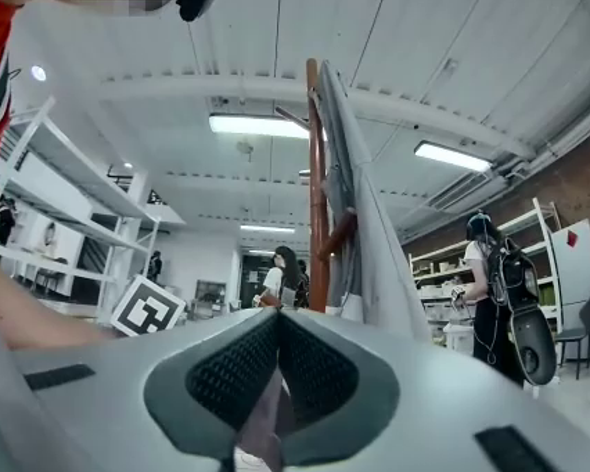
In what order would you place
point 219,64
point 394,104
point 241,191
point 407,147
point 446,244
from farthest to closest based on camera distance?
point 446,244 → point 241,191 → point 407,147 → point 394,104 → point 219,64

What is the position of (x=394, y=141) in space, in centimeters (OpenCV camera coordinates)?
(124.0, -111.3, 227.7)

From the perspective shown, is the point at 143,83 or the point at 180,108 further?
the point at 180,108

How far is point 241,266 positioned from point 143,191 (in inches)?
128.54

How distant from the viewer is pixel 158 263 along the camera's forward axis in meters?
4.763

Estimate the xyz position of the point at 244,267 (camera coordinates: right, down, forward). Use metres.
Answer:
(-1.295, 0.845, 5.381)

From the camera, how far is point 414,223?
182.55 inches

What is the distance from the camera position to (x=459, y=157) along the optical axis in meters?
1.905

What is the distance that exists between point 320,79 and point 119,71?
7.653ft

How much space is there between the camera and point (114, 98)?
4.522 ft

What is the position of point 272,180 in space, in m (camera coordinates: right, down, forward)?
(-0.362, -0.875, 3.224)

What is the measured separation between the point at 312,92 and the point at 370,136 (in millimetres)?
2186

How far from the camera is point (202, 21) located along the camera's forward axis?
0.972 meters

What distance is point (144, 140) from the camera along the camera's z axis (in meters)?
2.249

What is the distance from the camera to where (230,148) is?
2481mm

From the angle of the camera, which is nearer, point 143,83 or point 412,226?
point 143,83

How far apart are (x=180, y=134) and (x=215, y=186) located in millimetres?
1132

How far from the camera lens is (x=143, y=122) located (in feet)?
6.344

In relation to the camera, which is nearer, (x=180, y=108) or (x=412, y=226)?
(x=180, y=108)

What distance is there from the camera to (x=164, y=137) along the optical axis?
7.284ft

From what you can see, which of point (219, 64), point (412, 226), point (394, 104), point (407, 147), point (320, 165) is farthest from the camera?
point (412, 226)

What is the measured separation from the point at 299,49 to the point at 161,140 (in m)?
2.128

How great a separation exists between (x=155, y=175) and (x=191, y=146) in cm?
107.5
